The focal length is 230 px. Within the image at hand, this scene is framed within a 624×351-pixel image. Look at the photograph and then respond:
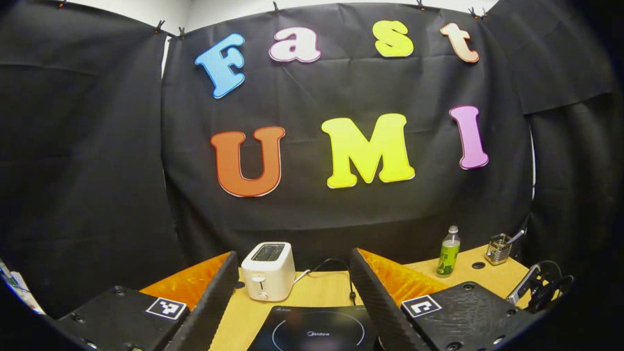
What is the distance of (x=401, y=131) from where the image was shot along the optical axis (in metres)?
0.837

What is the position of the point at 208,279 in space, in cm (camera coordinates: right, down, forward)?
(-5.9, 7.1, 10.7)

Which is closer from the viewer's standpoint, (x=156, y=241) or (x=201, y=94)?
(x=156, y=241)

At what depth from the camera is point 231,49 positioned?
2.814 ft

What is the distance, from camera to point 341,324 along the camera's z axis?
42.4 cm

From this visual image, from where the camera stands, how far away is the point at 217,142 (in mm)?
863

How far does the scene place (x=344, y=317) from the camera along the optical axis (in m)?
0.450

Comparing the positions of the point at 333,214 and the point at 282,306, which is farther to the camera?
the point at 333,214

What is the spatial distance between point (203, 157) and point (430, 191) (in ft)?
3.153

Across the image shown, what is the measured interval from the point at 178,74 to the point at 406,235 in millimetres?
1368

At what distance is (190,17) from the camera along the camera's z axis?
112.5 centimetres

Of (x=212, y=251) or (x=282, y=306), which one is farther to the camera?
(x=212, y=251)

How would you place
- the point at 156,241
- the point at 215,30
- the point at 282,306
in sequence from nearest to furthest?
the point at 282,306, the point at 156,241, the point at 215,30

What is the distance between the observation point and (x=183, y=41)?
0.856m

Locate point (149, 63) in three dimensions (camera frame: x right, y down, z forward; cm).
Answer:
(-79.9, -61.6, 74.4)

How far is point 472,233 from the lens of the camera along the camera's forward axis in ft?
2.518

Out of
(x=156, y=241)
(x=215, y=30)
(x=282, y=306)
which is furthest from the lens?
(x=215, y=30)

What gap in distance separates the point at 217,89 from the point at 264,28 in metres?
0.428

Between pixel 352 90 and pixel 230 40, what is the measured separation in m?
0.667

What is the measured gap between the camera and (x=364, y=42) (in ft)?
2.763

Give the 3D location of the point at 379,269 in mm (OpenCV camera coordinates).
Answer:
(42, 67, 123)

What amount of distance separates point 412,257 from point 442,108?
28.96 inches

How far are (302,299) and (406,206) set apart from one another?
0.551 meters
